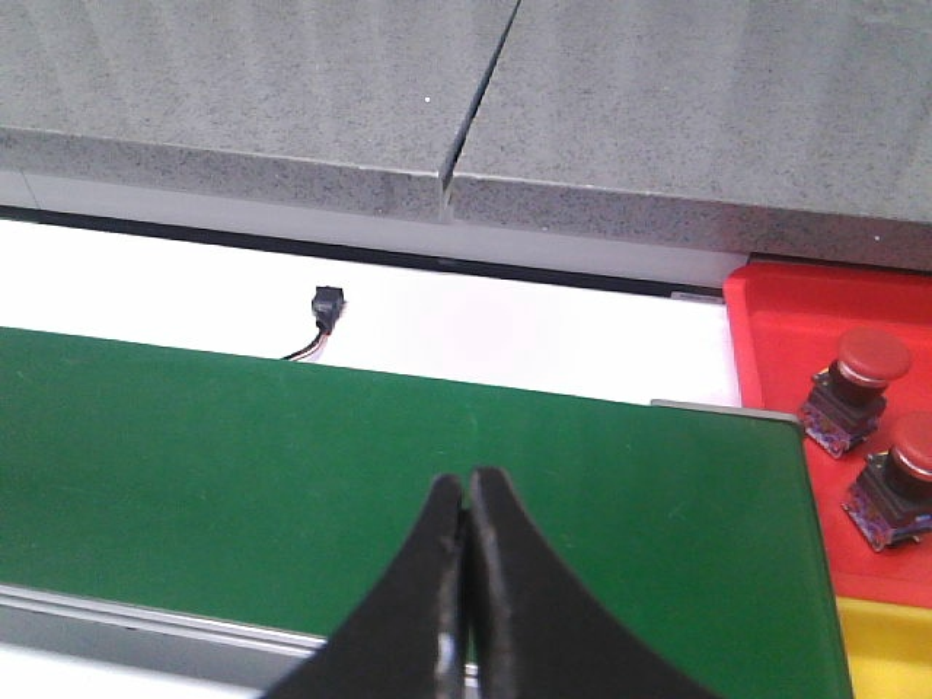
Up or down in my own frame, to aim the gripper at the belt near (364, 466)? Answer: down
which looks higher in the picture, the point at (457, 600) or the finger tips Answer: the finger tips
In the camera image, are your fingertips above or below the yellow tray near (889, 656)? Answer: above
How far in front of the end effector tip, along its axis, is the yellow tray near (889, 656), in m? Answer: 0.176 m
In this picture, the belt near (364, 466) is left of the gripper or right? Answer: left
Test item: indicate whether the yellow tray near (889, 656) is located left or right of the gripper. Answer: right
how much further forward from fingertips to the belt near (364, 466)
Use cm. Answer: 21.0 cm
